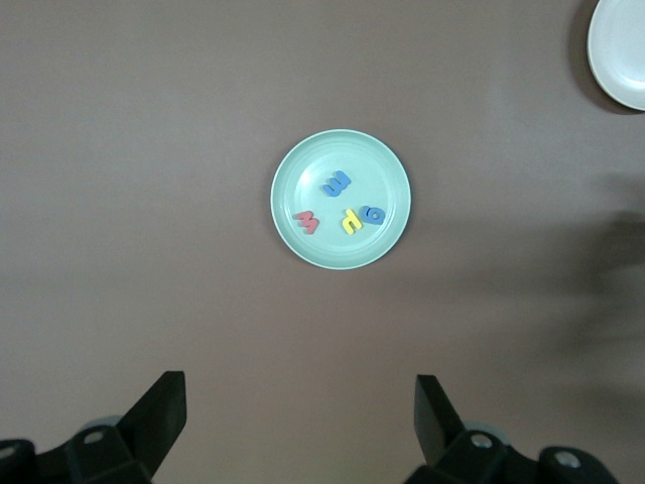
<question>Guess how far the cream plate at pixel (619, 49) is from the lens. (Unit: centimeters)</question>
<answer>53.0 cm</answer>
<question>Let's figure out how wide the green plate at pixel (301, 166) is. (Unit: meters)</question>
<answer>0.200 m</answer>
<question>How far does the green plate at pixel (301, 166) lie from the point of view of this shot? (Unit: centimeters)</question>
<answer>56.7 cm</answer>
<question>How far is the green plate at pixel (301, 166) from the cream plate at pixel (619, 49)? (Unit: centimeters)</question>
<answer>46.3 cm</answer>
